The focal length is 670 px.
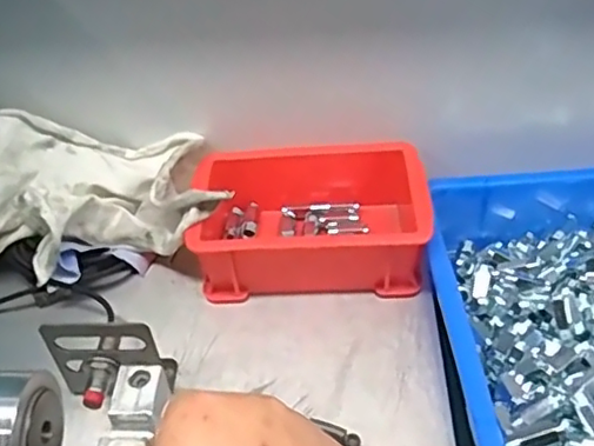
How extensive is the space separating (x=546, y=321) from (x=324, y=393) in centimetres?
13.7

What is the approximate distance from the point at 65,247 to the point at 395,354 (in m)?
0.218

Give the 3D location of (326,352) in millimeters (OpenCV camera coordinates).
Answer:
(17, 77, 400)

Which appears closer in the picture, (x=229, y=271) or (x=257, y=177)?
(x=229, y=271)

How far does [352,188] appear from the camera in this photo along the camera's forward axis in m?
0.481

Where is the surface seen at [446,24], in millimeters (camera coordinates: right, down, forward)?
(99, -132, 449)

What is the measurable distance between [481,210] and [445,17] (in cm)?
13.1

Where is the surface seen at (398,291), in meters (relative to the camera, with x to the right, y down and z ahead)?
(0.064, 0.043, 0.426)

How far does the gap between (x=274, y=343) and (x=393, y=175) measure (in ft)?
0.469

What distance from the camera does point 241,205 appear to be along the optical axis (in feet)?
1.569

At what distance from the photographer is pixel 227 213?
474mm

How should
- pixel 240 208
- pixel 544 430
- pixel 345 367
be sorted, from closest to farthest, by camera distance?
pixel 544 430, pixel 345 367, pixel 240 208

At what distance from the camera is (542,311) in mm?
400

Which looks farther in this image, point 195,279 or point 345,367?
point 195,279

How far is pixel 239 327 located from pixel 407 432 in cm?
12.1

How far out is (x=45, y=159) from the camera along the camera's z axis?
46.7cm

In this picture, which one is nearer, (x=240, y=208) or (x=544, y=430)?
(x=544, y=430)

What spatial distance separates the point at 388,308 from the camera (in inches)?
16.57

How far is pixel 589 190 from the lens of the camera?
18.14 inches

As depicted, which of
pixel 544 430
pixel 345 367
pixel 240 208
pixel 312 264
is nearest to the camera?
pixel 544 430

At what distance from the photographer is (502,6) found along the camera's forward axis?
0.431m

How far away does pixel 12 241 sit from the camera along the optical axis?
45.2 centimetres
